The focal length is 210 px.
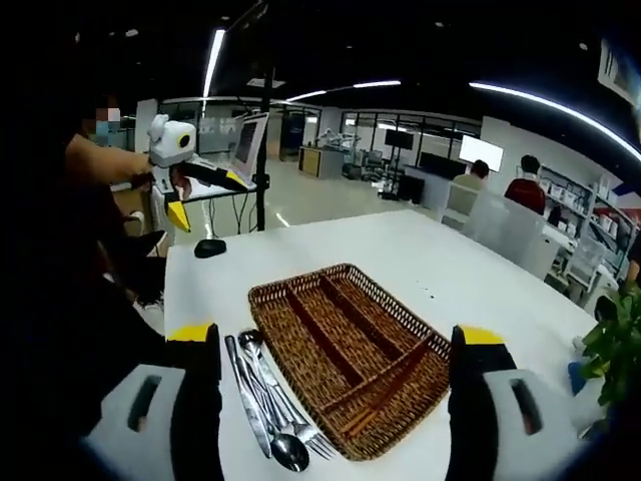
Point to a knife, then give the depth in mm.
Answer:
(243, 396), 222 mm

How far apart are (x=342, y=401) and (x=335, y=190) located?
4325 millimetres

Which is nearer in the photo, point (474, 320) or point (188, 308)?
point (188, 308)

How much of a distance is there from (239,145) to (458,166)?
198.63 inches

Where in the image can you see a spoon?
(288, 451)

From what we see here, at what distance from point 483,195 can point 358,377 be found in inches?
45.40

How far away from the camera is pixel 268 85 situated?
0.63 m

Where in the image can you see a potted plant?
(617, 340)

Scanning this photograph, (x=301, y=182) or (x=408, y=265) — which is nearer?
(x=408, y=265)

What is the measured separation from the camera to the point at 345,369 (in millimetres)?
275

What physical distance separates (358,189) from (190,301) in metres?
4.57

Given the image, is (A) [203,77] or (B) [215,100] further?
(B) [215,100]

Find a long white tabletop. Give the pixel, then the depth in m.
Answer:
[421, 262], 0.641 m

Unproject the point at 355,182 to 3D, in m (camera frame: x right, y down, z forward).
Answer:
(0.582, -1.337, 5.406)

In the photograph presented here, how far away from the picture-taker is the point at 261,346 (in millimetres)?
314

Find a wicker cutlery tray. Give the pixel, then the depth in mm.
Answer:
[352,351], 326 mm

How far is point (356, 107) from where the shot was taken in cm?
587.4

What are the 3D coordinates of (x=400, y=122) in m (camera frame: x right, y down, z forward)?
(2.078, -3.437, 5.657)

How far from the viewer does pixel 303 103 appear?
5.75m

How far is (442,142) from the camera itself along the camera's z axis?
5.08m

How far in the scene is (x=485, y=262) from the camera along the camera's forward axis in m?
0.69

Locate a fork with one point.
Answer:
(316, 440)

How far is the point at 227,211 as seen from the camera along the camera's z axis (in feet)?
9.21
